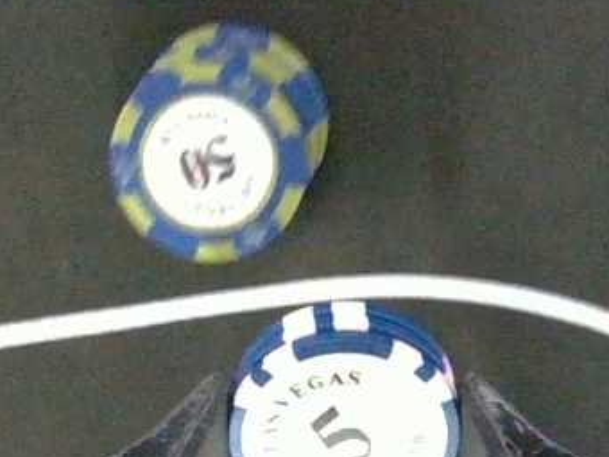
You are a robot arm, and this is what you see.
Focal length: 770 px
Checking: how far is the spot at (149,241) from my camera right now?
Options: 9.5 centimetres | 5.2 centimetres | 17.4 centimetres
17.4 centimetres

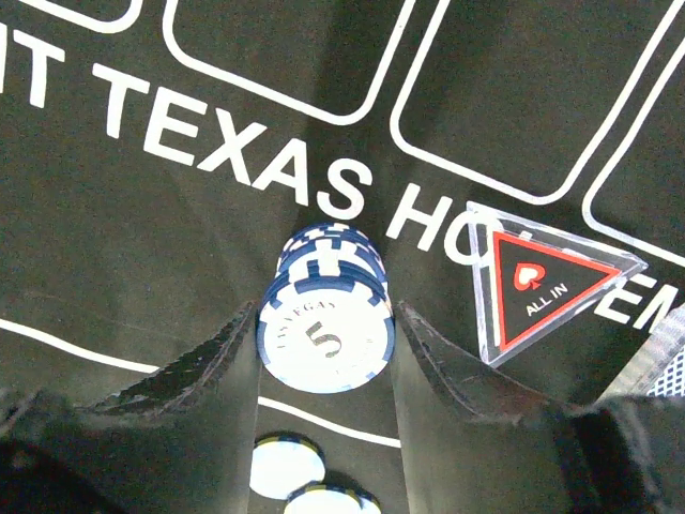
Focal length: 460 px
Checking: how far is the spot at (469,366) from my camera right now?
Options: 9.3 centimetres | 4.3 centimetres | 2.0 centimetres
9.3 centimetres

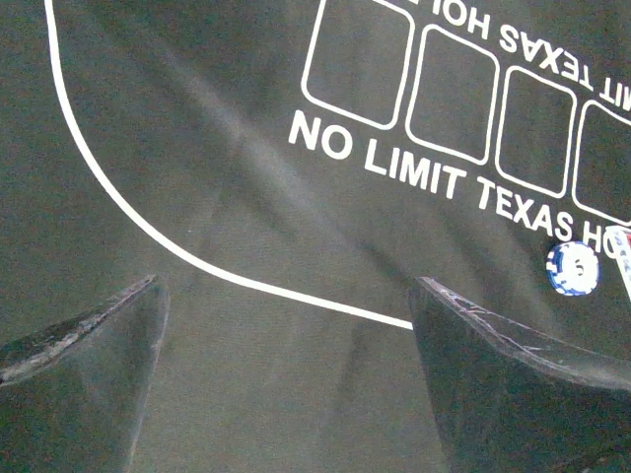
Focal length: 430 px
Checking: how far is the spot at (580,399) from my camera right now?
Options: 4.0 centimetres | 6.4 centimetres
6.4 centimetres

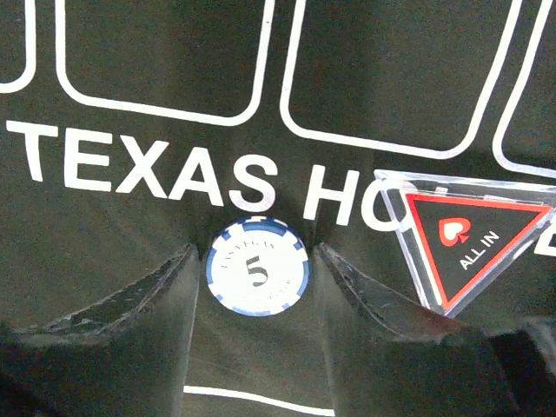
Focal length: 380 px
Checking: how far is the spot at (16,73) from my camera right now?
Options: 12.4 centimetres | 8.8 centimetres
12.4 centimetres

